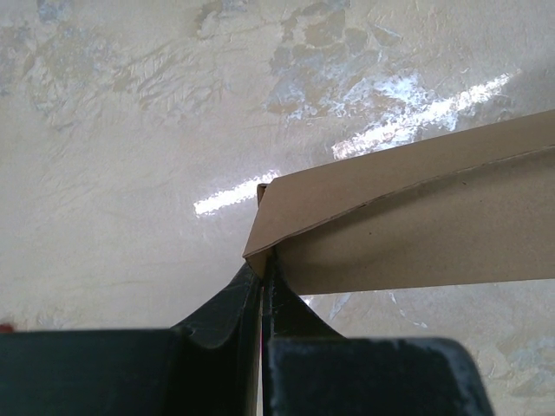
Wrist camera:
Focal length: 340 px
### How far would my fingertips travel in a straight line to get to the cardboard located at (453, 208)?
7.9 cm

